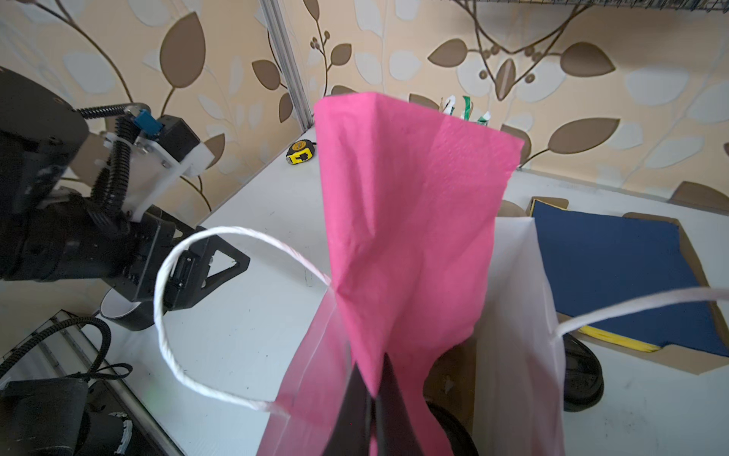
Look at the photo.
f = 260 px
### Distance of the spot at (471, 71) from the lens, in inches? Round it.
21

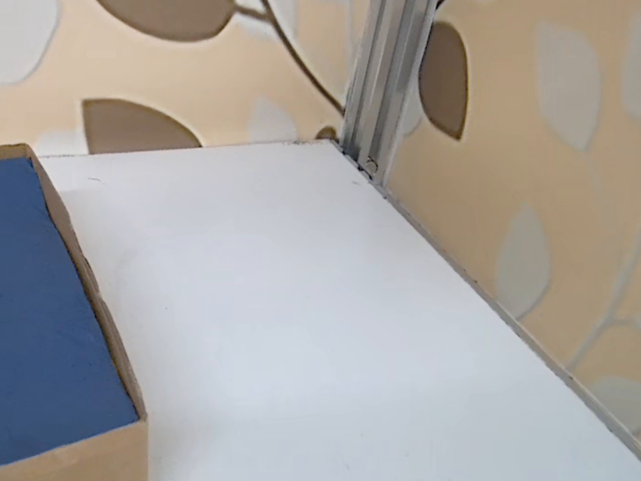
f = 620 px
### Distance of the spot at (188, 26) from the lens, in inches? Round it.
19

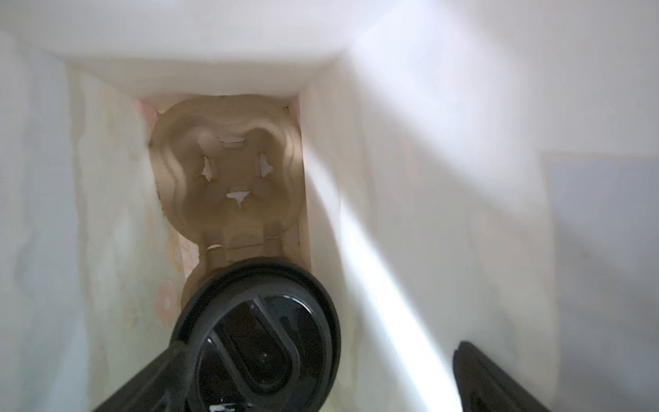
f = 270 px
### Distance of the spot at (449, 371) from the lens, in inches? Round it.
4

